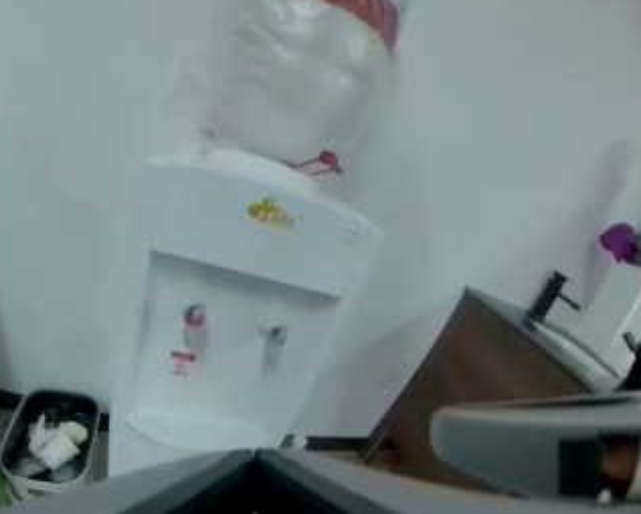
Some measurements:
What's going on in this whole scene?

This is a tilted indoor view of a white water dispenser against a plain wall, with a bottle covered in clear plastic on top. A bin with crumpled white waste sits at the lower left, and a brown cabinet with a dark faucet and something purple nearby is on the right. Grey parts of the gripper show along the bottom edge.

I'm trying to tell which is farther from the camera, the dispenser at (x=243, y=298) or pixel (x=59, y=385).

pixel (x=59, y=385)

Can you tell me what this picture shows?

A white water dispenser with a plastic-wrapped bottle on top stands against a pale wall, between a bin and a brown cabinet with a sink.

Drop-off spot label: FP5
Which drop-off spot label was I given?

FP5

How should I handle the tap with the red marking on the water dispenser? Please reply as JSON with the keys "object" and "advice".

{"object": "red-marked tap on the water dispenser", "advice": "Treat it as possibly hot: hold a cup under the spout, work the tap gently, and keep fingers clear of the water."}

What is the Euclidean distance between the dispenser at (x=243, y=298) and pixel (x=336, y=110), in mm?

265 millimeters

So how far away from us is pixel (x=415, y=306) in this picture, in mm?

839 millimeters

